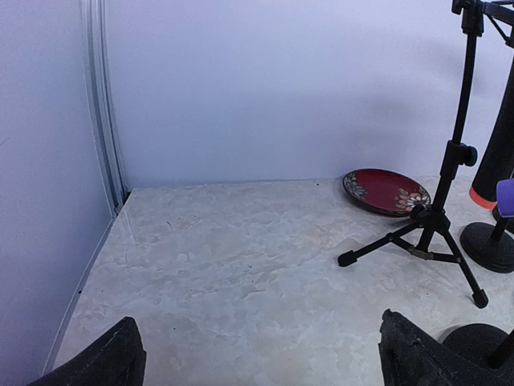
The round-based stand @ (491,253) is on the left or the right of the end effector? Answer in a sentence. Relative to the gripper, the round-based stand @ (491,253) is on the right.
Find the left/right offset of the red disc relative to the tips of the gripper. No need to be exact. Answer in a sentence. With respect to the gripper tips, the lateral displacement of the red disc is 0.23 metres to the right.
Lateral offset, tool tip to the tripod @ (429,217)? No need to be exact. Answer in a sentence. The lateral move that lines the hand up with the tripod @ (429,217) is 0.19 metres to the right.
Is the round-based stand @ (491,253) beyond where the jaws end up after a 0.09 metres advance along their pointing direction? Answer yes or no. Yes.
